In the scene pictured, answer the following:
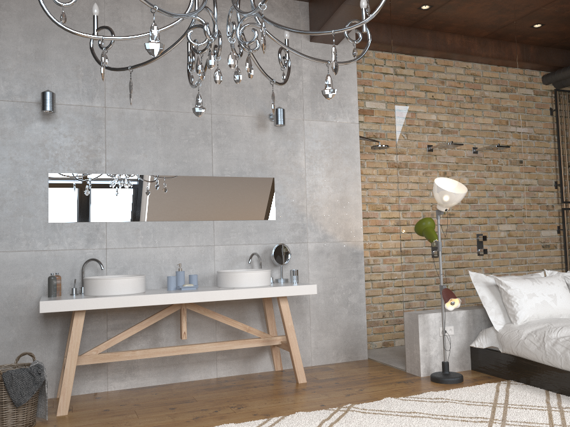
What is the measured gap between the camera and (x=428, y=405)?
368 cm

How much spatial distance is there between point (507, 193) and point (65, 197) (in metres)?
3.85

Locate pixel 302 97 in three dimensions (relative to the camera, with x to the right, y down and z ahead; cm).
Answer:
(17, -107, 520)

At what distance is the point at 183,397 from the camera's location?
4153 mm

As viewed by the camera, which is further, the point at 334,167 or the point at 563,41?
the point at 563,41

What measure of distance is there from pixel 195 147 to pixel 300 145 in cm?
97

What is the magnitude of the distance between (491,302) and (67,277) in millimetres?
3363

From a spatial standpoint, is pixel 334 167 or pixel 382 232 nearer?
pixel 334 167

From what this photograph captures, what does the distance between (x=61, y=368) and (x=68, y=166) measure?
5.04ft

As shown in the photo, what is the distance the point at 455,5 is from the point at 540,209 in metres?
2.09

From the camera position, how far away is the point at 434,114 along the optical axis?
195 inches

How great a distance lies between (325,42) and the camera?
5294mm

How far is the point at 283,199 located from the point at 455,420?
95.4 inches

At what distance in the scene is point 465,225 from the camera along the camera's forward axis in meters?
5.01

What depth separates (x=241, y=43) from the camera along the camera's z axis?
8.18ft

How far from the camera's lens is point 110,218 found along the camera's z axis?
450 cm

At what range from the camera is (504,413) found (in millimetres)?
3447

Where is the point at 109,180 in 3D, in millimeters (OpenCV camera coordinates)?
(-1389, -263, 4518)

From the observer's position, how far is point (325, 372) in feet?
15.7

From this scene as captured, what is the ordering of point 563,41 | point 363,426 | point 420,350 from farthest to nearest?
point 563,41 → point 420,350 → point 363,426

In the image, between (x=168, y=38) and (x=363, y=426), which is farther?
(x=168, y=38)

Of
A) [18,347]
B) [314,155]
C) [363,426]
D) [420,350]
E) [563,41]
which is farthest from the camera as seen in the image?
[563,41]

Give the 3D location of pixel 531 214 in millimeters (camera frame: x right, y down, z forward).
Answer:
(2341, 12, 5303)
